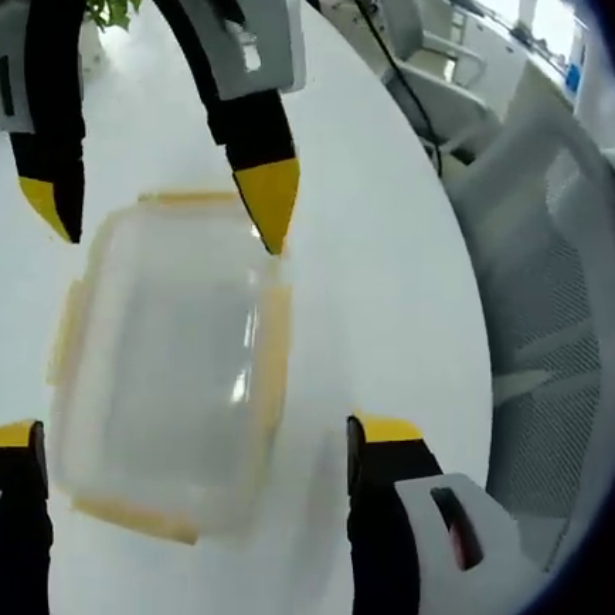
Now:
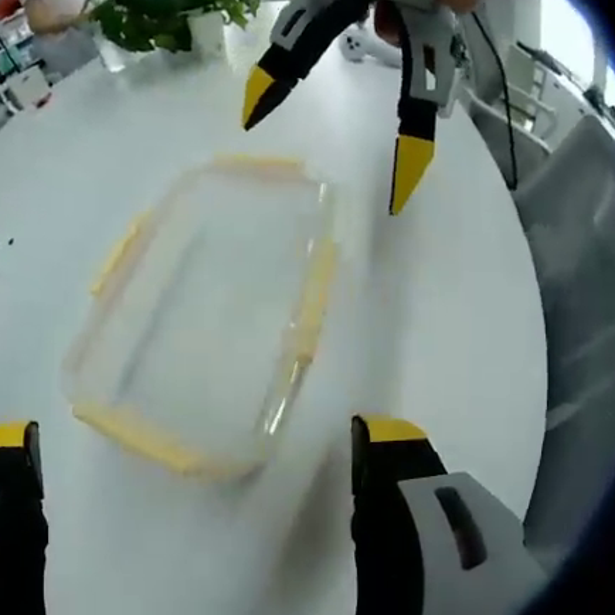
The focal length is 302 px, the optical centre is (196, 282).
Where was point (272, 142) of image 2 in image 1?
[150, 187]
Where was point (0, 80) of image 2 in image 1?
out of view
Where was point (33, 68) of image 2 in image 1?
out of view
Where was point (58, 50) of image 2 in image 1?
out of view
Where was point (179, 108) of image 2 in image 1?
hidden
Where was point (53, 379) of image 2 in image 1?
hidden
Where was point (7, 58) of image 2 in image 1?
out of view
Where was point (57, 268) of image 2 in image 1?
out of view
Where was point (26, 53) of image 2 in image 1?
out of view
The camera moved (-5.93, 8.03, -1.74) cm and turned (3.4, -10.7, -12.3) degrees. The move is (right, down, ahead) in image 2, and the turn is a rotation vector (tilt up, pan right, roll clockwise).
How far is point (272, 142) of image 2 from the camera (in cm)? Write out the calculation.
Match in image 1: (150, 187)
Lens distortion: too large to triangulate
Estimated depth ≈ 30.6 cm
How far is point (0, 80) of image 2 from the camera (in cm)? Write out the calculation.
Match in image 1: out of view, so can't triangulate
Estimated depth ≈ 257.6 cm
